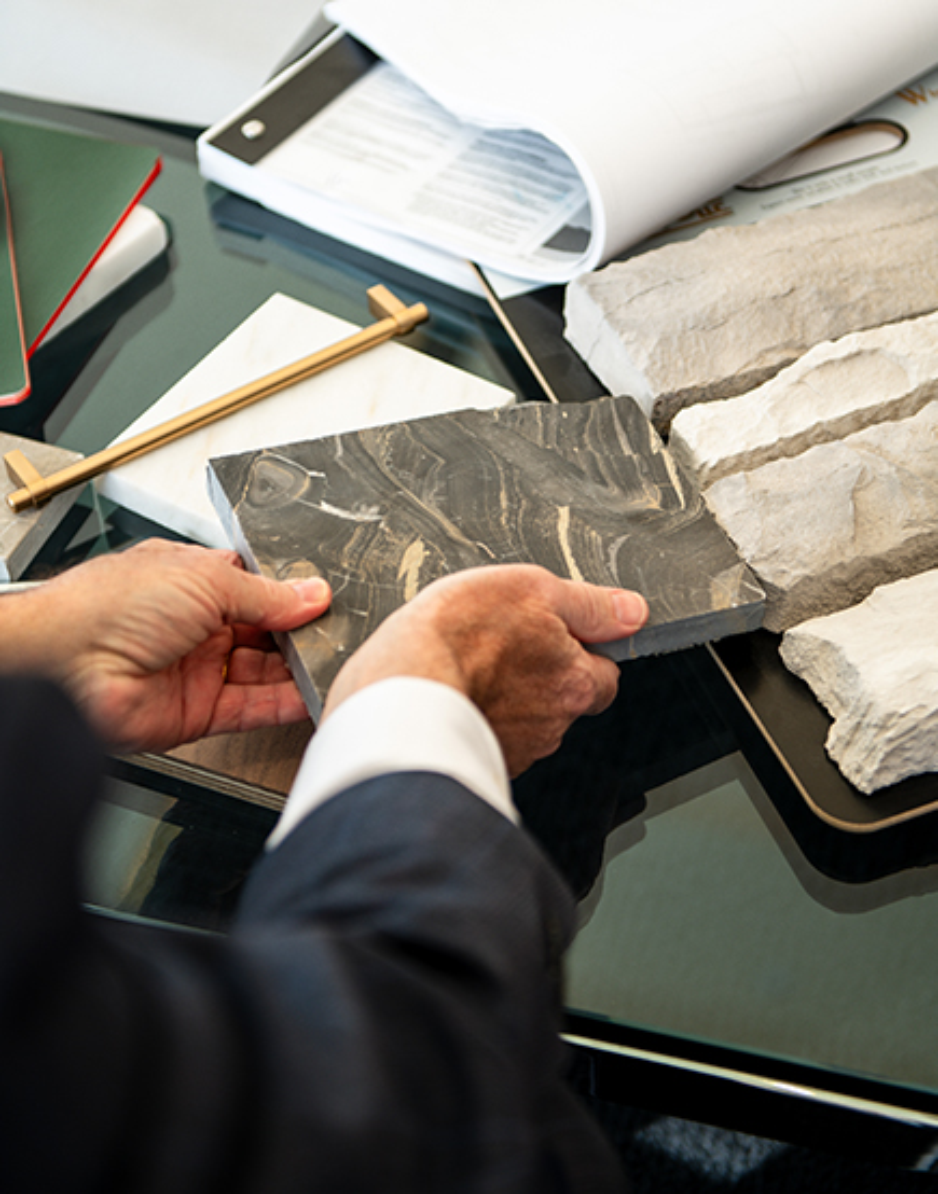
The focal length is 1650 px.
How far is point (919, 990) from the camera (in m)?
0.532
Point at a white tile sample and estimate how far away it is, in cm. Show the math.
Position in the image: (283, 412)
Edges: (98, 481), (490, 382)
Size in the image = sqrt((490 - 98)**2 + (481 - 382)**2) = 404 px
Real size ~ 16.5 cm
Depth = focal length * real size / size in the image = 1650 * 16.5 / 404 = 67.4 cm
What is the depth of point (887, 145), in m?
0.795
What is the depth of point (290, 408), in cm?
66.4
